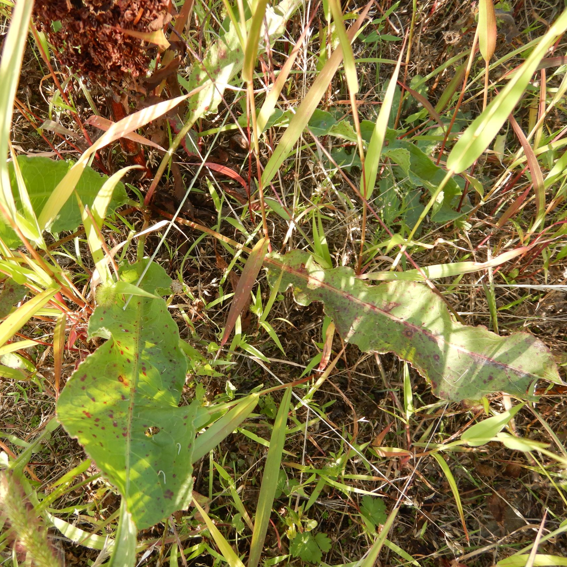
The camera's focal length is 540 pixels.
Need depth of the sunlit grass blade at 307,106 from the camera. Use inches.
It's about 11.3 in away.

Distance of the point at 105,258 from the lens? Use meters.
Estimated at 0.305 m.

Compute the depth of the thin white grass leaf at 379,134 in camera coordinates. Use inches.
Roughly 11.8 in from the viewpoint.

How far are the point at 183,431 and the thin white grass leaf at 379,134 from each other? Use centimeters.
It comes to 19.3 cm.

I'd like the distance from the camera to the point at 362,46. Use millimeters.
It's 442 mm away.

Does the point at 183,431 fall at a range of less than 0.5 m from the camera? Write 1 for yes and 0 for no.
1

